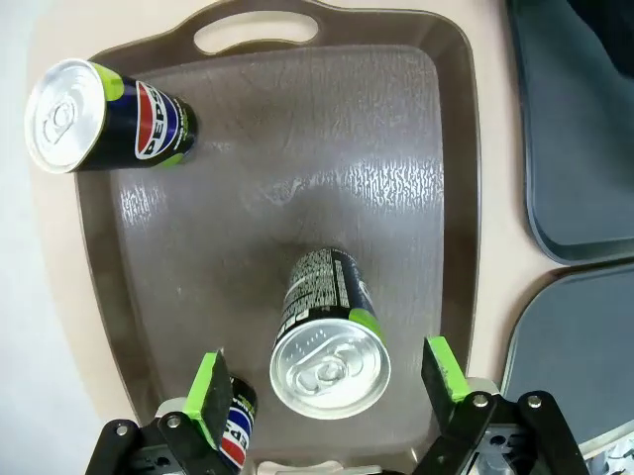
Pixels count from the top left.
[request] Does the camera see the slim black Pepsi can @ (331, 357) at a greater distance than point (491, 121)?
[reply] No
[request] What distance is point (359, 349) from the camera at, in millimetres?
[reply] 141 mm.
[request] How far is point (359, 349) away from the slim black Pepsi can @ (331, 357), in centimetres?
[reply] It comes to 1.2 cm.
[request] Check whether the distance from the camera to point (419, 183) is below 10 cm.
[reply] No
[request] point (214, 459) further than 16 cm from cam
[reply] No
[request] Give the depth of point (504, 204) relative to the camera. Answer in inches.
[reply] Its depth is about 9.8 in.
